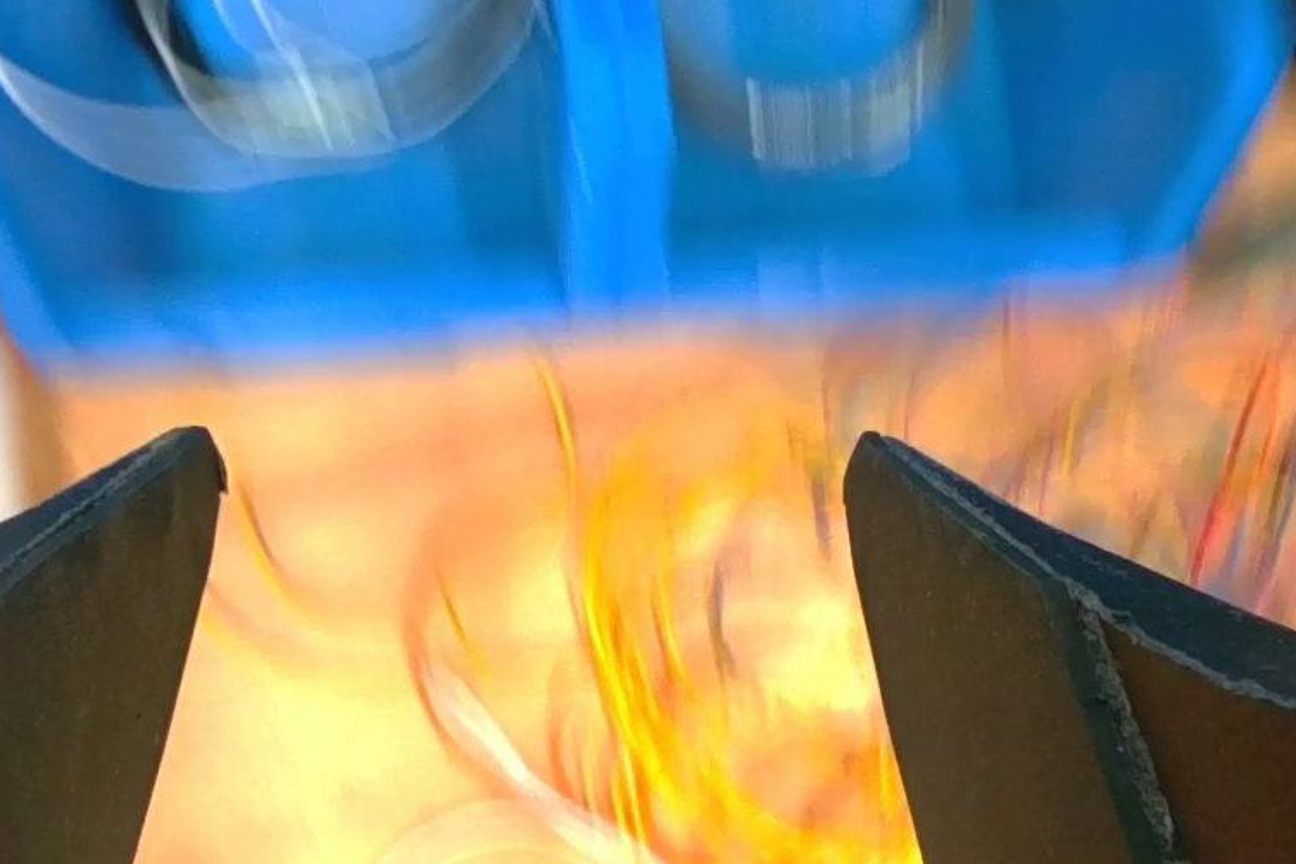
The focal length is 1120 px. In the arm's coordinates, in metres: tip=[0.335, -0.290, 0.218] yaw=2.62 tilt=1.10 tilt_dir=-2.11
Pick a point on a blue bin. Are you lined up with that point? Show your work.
Blue bin: at (578, 209)
Going straight down, the gripper lands at: (515, 530)
Offset right in the picture ≈ 0.014 m
Offset up in the picture ≈ 0.070 m
Picture right, in the arm's axes = (cos(yaw), sin(yaw)) = (cos(2.62), sin(2.62)) = (-0.867, 0.498)
Picture up, in the arm's axes = (-sin(yaw), cos(yaw)) = (-0.498, -0.867)
Move = offset right × picture right + offset up × picture up = 0.014 × (-0.867, 0.498) + 0.070 × (-0.498, -0.867) = (-0.047, -0.054) m
Goal = tip + move = (0.335, -0.290) + (-0.047, -0.054) = (0.288, -0.344) m
Distance to move = √((-0.047)² + (-0.054)²) = 0.072 m
Lined up (within 0.02 m)? 0.072 ≥ 0.02, so no
